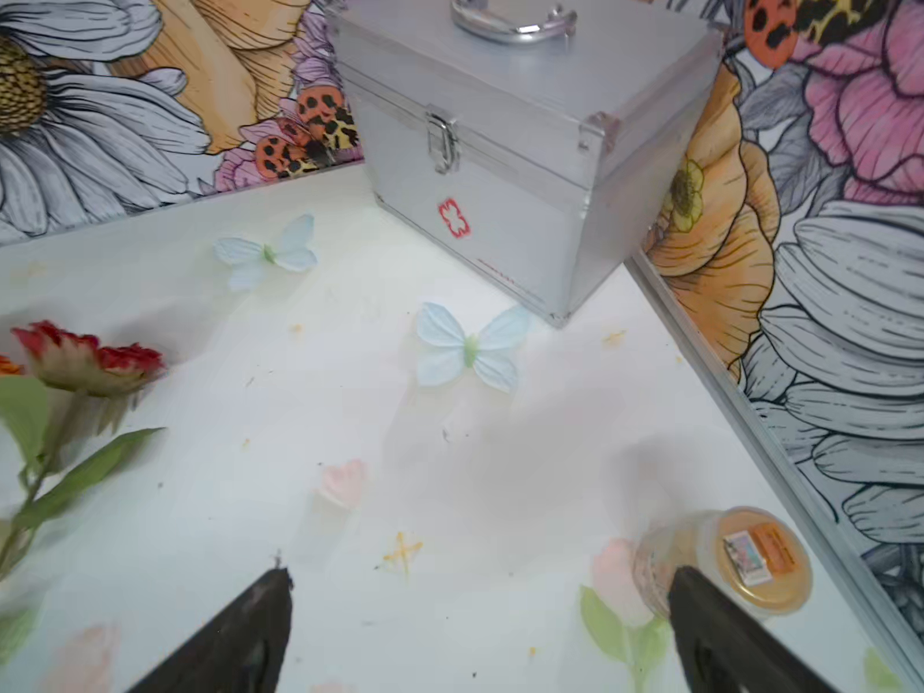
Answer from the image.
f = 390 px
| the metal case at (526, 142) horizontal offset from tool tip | 27 millimeters to the right |
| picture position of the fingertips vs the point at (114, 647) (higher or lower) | higher |
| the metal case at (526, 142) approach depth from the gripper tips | 210 millimeters |
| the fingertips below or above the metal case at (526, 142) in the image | below |
